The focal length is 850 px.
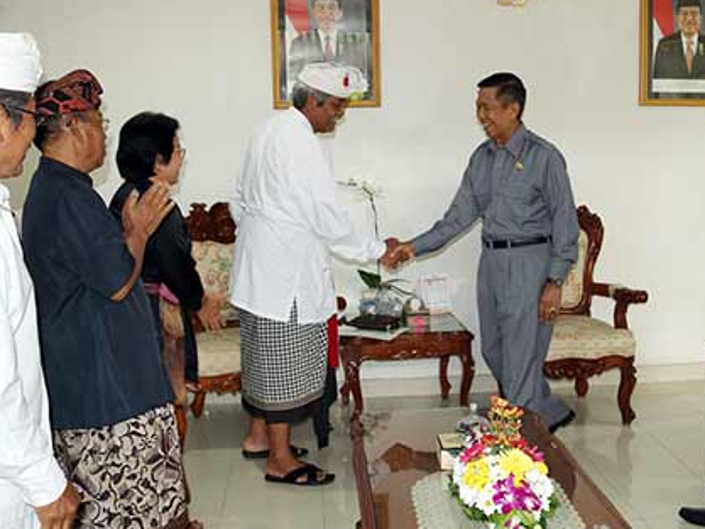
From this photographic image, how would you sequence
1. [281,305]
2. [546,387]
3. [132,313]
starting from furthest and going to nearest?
[546,387] > [281,305] > [132,313]

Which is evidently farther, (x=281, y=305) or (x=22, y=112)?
(x=281, y=305)

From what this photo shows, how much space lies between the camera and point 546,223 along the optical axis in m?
3.84

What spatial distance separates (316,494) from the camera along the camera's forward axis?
11.5ft

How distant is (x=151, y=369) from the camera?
2.36 m

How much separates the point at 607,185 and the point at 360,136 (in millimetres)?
1474

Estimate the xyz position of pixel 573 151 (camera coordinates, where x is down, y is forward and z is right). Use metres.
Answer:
(-0.66, 4.89, 1.28)

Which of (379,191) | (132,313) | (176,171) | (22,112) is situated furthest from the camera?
(379,191)

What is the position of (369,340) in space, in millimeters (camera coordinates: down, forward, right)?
(366, 4116, 83)

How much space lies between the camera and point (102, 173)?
4.69 m

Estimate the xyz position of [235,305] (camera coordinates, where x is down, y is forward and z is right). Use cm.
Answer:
(17, 352, -47)

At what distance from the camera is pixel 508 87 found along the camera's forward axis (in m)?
3.78

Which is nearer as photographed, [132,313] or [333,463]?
[132,313]

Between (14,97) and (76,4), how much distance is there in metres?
3.38

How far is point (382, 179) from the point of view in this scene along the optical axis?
15.9ft

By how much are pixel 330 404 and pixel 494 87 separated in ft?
5.69

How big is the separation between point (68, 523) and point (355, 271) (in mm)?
3310

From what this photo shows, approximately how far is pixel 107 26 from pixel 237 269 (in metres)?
1.97

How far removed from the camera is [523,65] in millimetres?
4810

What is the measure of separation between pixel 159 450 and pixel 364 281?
229cm

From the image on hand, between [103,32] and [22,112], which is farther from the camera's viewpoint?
[103,32]

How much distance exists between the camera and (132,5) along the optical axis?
15.4 ft

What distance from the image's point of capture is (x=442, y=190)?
16.0 ft
